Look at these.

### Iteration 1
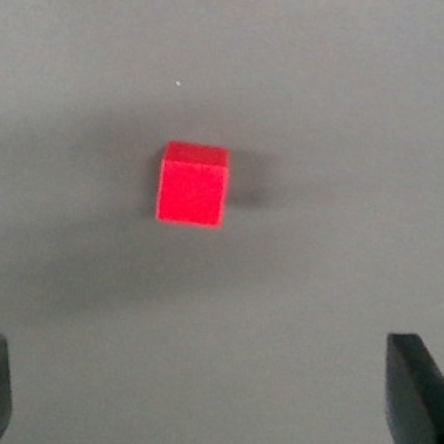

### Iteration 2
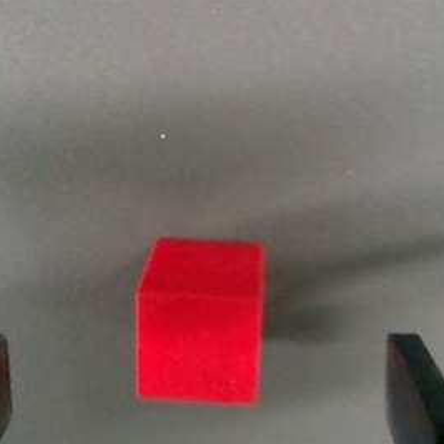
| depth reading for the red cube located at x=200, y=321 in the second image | 17.3 cm |
